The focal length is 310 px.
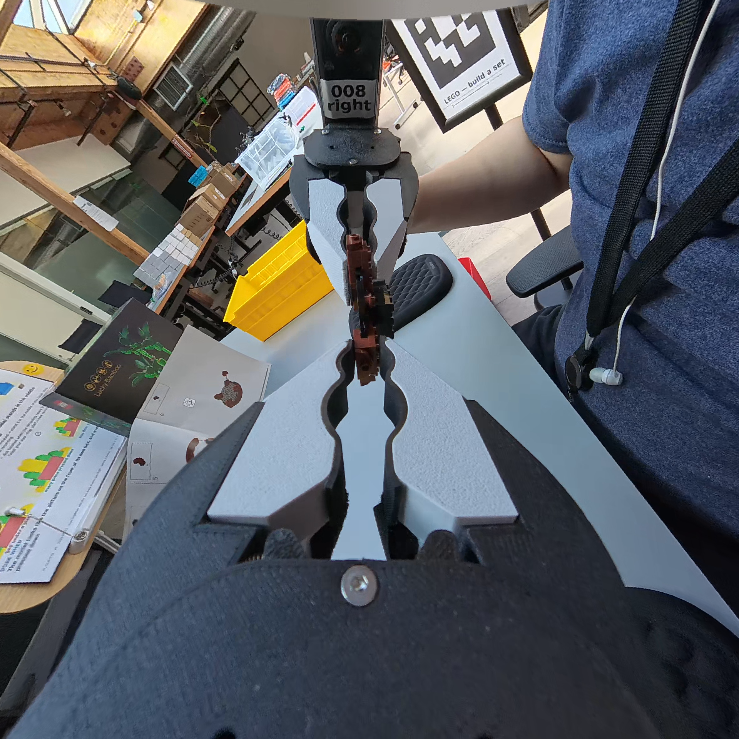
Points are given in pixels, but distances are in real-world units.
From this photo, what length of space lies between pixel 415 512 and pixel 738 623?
0.779 feet

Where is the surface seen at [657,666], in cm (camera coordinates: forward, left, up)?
(16.4, -15.3, -15.8)

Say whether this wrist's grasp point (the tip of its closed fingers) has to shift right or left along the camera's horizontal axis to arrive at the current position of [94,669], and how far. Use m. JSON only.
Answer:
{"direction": "left", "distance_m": 0.039}

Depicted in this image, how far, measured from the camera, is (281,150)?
1.836 m

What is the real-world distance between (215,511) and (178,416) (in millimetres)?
520

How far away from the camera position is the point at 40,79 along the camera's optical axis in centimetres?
439.3

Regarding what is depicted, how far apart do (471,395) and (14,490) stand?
60.2cm

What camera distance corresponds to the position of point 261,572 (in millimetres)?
52

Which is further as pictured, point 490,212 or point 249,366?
point 249,366

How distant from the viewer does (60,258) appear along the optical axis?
4.766 metres

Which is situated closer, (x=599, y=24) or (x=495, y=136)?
(x=599, y=24)

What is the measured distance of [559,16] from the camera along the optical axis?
20.4 cm

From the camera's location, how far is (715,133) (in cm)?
13.7

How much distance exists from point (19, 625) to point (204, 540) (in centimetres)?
145.1

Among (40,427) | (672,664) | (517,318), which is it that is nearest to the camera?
(672,664)

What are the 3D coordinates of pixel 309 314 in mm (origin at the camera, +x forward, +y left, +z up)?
(698, 135, 124)

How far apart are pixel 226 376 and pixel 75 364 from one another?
0.699 feet

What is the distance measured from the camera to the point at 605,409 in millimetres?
256

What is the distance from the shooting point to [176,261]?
300.7 centimetres

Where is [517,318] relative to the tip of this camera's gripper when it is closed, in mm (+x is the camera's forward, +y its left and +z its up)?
(1113, -605, 194)

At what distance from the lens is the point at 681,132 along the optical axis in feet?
0.484

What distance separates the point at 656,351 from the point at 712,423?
0.050 metres

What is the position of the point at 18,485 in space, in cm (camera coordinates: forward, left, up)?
(41.7, 47.1, -15.5)

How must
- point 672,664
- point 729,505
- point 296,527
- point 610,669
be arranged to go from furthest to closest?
point 729,505 → point 672,664 → point 296,527 → point 610,669

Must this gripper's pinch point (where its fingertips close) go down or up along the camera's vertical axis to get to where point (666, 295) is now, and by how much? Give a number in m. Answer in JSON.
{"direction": "up", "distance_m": 0.030}

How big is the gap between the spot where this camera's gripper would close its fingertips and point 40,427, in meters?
0.598

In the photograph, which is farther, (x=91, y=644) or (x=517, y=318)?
(x=517, y=318)
